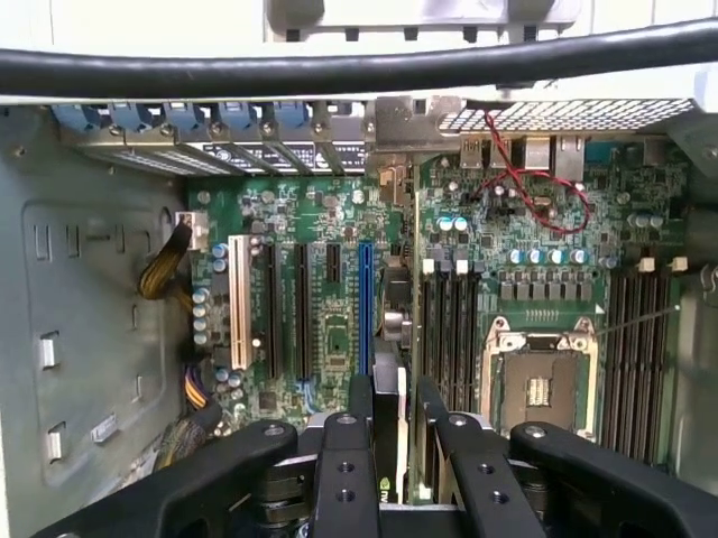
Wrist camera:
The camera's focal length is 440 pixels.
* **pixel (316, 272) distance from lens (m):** 0.29
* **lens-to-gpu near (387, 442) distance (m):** 0.14
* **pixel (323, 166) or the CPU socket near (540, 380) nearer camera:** pixel (323, 166)
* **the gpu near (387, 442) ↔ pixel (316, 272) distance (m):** 0.17
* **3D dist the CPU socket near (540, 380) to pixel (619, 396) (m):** 0.05
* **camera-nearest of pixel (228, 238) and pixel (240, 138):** pixel (240, 138)
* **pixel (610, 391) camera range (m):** 0.29
